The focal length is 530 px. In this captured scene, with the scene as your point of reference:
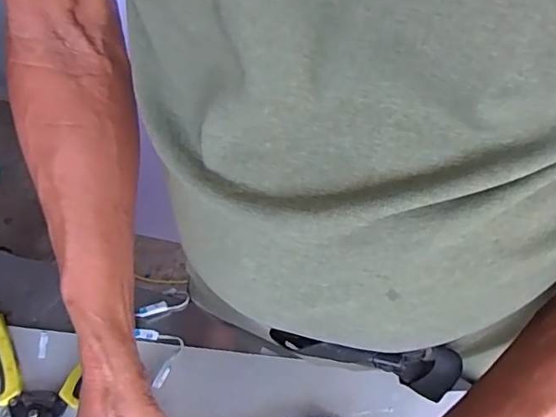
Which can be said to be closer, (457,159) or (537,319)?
(457,159)

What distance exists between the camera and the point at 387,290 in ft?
0.90

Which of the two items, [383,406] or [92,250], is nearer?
[92,250]

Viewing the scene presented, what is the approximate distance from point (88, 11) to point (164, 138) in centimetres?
12.3

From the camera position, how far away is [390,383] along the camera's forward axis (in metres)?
0.46

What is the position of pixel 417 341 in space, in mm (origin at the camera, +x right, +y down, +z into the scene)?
(80, 76, 291)

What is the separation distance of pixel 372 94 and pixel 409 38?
48 mm

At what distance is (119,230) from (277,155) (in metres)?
0.17

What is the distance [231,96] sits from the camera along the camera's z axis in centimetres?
25.4

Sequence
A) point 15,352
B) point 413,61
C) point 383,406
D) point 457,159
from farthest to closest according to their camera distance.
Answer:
1. point 15,352
2. point 383,406
3. point 457,159
4. point 413,61

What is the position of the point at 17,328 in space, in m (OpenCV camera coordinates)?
(-0.250, 0.118, 0.508)

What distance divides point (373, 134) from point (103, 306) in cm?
22.5

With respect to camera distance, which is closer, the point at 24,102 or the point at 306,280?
the point at 306,280

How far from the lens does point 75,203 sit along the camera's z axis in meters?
0.37

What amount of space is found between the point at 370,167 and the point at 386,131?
1.8 centimetres

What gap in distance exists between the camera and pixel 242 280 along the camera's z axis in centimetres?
30.8

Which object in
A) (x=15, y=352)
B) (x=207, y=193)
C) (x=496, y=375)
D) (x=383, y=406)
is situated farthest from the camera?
(x=15, y=352)

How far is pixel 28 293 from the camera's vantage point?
53.8 centimetres

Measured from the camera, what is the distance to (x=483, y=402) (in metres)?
0.31

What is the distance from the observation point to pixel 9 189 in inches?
65.94

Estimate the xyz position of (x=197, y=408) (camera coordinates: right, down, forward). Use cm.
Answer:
(-7.0, 17.7, 45.0)

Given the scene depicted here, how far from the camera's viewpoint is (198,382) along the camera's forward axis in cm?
46.1

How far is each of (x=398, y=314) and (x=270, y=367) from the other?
0.735ft
